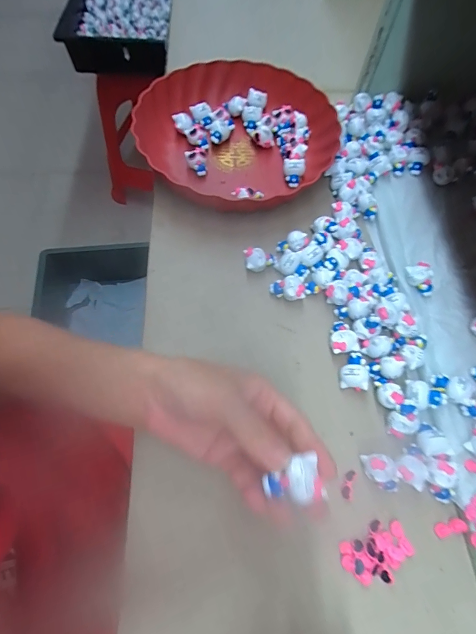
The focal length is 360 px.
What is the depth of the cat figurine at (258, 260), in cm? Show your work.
Endpoints: (244, 260), (274, 260)
Real span ≈ 3.2 cm
Span in the image = 274 − 244 = 30 px
Depth = focal length × real span / span in the image = 360 × 3.2 / 30 = 38.4 cm
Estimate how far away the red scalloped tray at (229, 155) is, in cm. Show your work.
Endpoints: (130, 129), (341, 129)
Real span ≈ 26.3 cm
Span in the image = 341 − 130 = 211 px
Depth = focal length × real span / span in the image = 360 × 26.3 / 211 = 44.9 cm
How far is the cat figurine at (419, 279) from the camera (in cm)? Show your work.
Endpoints: (422, 261), (423, 296)
Real span ≈ 3.5 cm
Span in the image = √((423 − 422)² + (296 − 261)²) = 35 px
Depth = focal length × real span / span in the image = 360 × 3.5 / 35 = 36.0 cm
